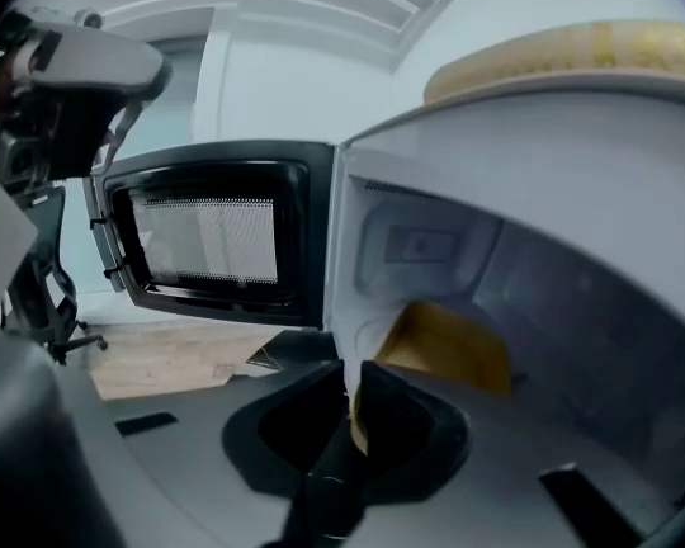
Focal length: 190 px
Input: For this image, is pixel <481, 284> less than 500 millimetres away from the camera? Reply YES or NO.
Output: YES.
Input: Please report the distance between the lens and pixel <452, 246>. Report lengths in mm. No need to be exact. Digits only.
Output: 268
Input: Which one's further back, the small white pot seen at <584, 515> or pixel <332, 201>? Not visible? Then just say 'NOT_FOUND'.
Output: NOT_FOUND
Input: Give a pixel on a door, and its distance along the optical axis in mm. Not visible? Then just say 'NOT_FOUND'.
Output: <209, 239>, 212 millimetres
